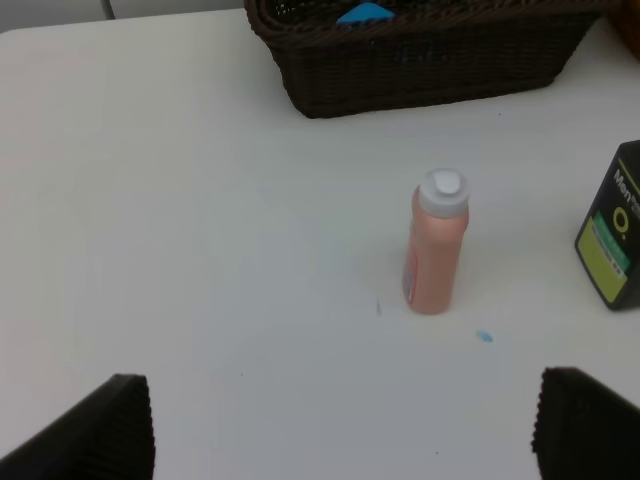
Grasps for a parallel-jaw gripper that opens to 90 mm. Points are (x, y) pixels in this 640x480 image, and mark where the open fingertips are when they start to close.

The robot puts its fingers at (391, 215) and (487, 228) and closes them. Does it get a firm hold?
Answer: Yes

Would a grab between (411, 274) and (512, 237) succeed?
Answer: No

